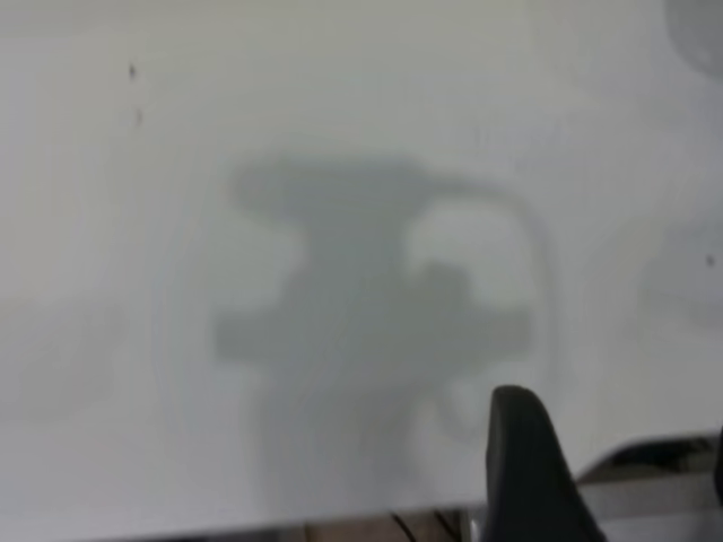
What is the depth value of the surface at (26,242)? 35.2 centimetres.
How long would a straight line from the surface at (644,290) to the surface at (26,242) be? 31.4 centimetres.
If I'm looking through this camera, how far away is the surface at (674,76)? 34.6 centimetres.
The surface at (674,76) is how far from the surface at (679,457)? 20.5 centimetres.
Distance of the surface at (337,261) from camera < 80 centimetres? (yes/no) Yes.
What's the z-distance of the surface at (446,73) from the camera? 34.6 centimetres.
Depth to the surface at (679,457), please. 38.7 centimetres.
